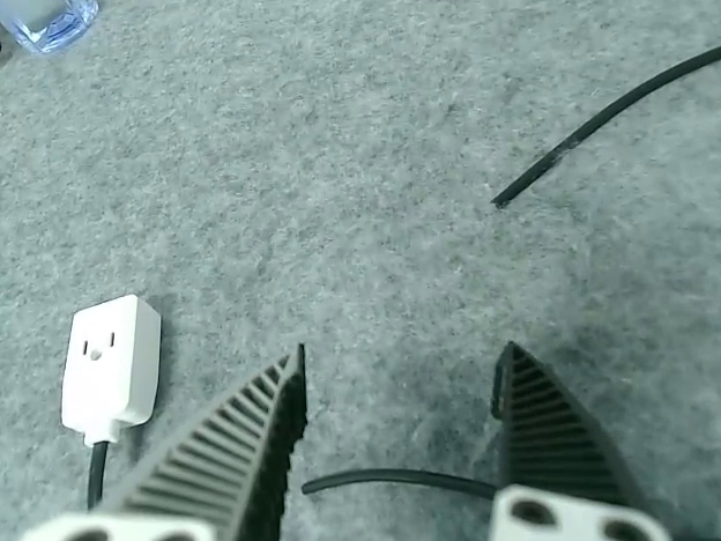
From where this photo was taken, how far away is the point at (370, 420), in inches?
6.5 in.

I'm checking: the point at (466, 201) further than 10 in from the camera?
No.

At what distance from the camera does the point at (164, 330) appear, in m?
0.199 m.

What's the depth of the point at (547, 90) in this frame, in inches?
7.9 in.

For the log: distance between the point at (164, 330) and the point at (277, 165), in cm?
8.1 cm.

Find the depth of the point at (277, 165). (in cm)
22.1 cm.

